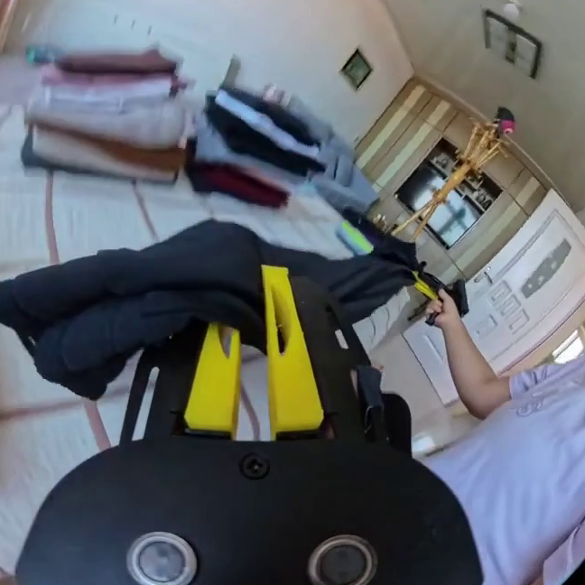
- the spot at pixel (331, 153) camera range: 3715mm.
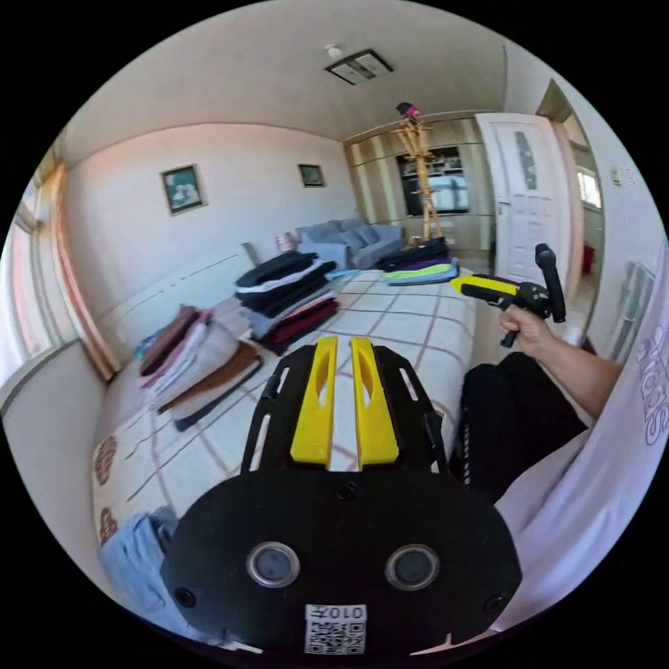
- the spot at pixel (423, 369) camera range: 577mm.
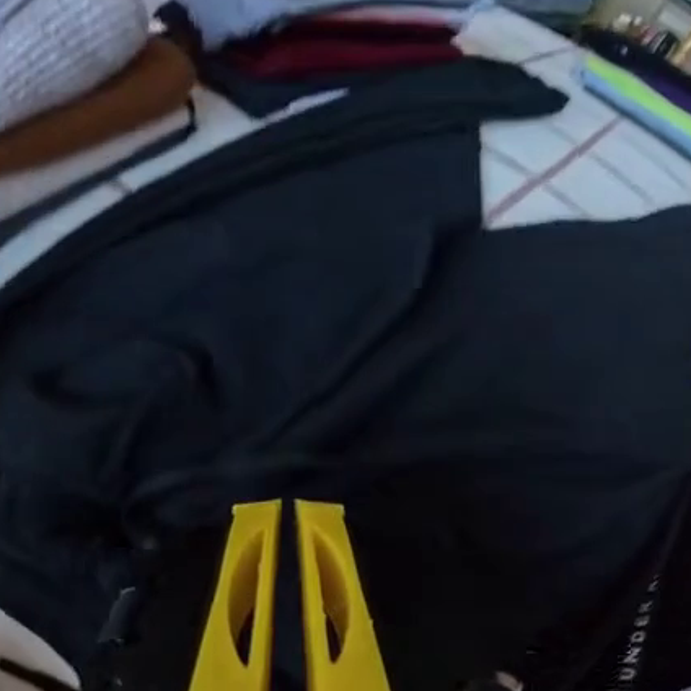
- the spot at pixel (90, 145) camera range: 450mm.
